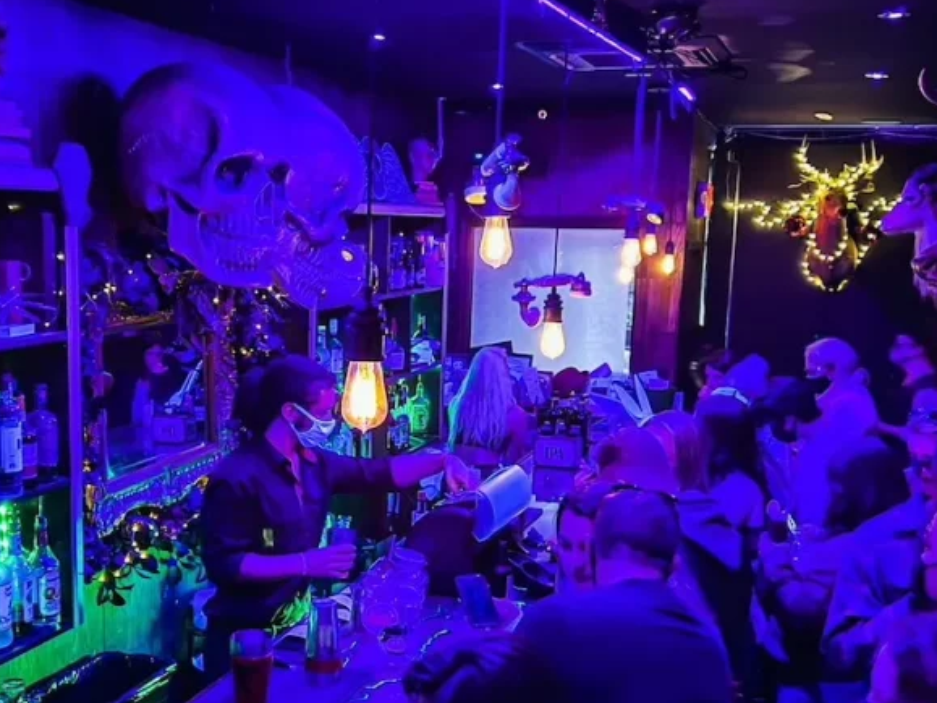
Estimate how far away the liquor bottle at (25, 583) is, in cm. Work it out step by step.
Endpoints: (16, 520), (23, 633)
Actual size ~ 34.6 cm
Size in pixels = sqrt((23 - 16)**2 + (633 - 520)**2) = 113 px
Focal length ~ 1150 px
Distance = focal length * actual size / size in pixels = 1150 * 34.6 / 113 = 352.1 cm
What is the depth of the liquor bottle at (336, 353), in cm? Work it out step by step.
Endpoints: (338, 316), (339, 382)
Actual size ~ 34.0 cm
Size in pixels = sqrt((339 - 338)**2 + (382 - 316)**2) = 66 px
Distance = focal length * actual size / size in pixels = 1150 * 34.0 / 66 = 592.4 cm
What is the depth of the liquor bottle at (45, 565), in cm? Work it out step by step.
Endpoints: (45, 516), (50, 628)
Actual size ~ 35.2 cm
Size in pixels = sqrt((50 - 45)**2 + (628 - 516)**2) = 112 px
Distance = focal length * actual size / size in pixels = 1150 * 35.2 / 112 = 361.4 cm
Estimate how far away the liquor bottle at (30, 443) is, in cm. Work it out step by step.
Endpoints: (29, 413), (30, 481)
Actual size ~ 20.9 cm
Size in pixels = sqrt((30 - 29)**2 + (481 - 413)**2) = 68 px
Distance = focal length * actual size / size in pixels = 1150 * 20.9 / 68 = 353.5 cm
